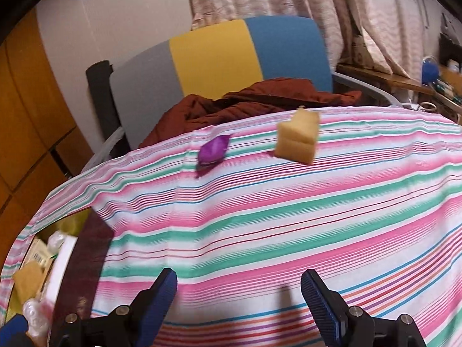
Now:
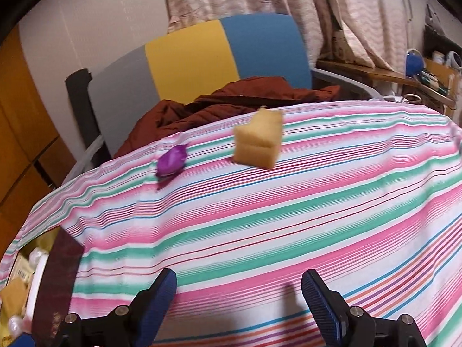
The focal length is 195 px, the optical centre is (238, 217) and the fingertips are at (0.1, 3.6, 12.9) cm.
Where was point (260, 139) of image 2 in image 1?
[301, 135]
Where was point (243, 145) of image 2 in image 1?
[286, 140]
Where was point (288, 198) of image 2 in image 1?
[326, 191]
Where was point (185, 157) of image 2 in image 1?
[226, 148]
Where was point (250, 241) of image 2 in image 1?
[295, 227]
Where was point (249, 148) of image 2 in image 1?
[291, 143]
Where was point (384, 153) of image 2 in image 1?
[406, 157]
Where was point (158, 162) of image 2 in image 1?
[199, 150]
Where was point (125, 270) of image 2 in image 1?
[168, 253]
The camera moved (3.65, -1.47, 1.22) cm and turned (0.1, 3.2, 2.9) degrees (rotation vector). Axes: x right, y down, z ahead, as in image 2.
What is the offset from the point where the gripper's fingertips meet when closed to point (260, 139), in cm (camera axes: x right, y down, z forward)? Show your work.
In image 1: (301, 135)
Lens distortion: too large to triangulate
Estimated depth ~ 21.1 cm
Right of the camera ~ 2.5 cm
Down from the camera ~ -9.0 cm
Offset = (right, down, depth) - fingertips = (2.5, -9.0, 21.1) - (0.1, 3.6, 12.9) = (2.4, -12.6, 8.2) cm
If I closed now, would that point be between the fingertips? no
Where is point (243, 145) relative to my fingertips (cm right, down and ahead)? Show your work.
In image 1: (286, 140)
Lens distortion: too large to triangulate
Estimated depth ~ 22.5 cm
Right of the camera ~ 0.7 cm
Down from the camera ~ -8.7 cm
Offset = (right, down, depth) - fingertips = (0.7, -8.7, 22.5) - (0.1, 3.6, 12.9) = (0.6, -12.3, 9.6) cm
If I closed now, would that point be between the fingertips? no
